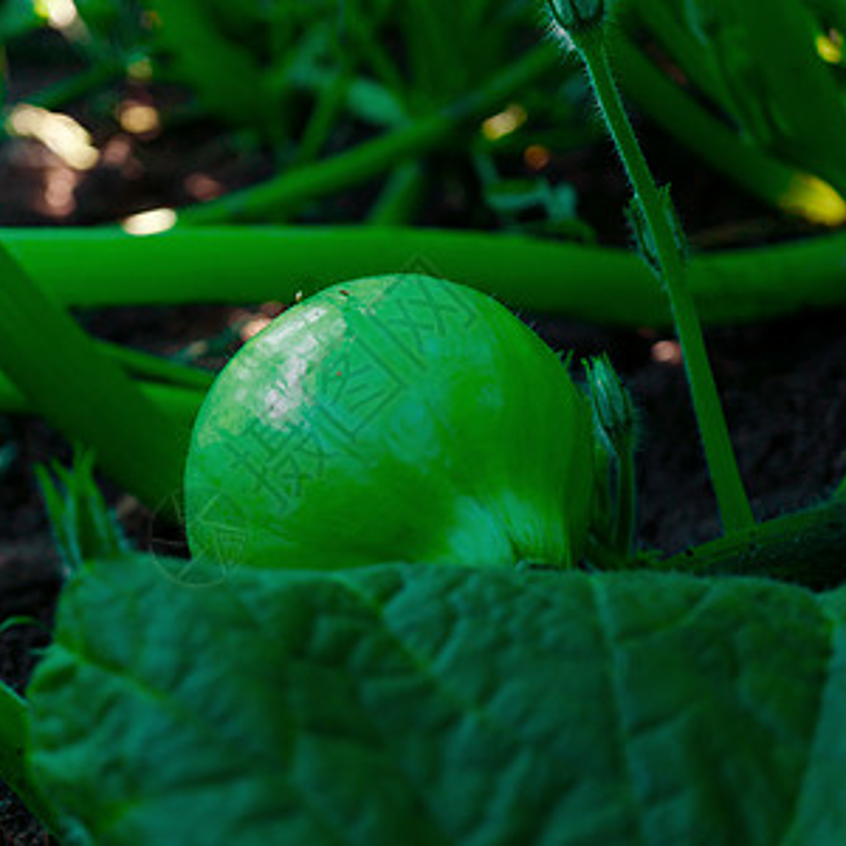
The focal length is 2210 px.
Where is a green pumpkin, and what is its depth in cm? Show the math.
Pixel: (393, 438)
Edge pixels: (190, 449), (590, 427)
Size in the image = √((590 - 190)² + (449 - 427)²) = 401 px
Real size ≈ 11.0 cm
Depth = focal length · real size / size in the image = 2210 · 11.0 / 401 = 60.6 cm
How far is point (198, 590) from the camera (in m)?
0.503
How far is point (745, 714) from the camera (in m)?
0.501
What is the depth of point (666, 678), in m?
0.503
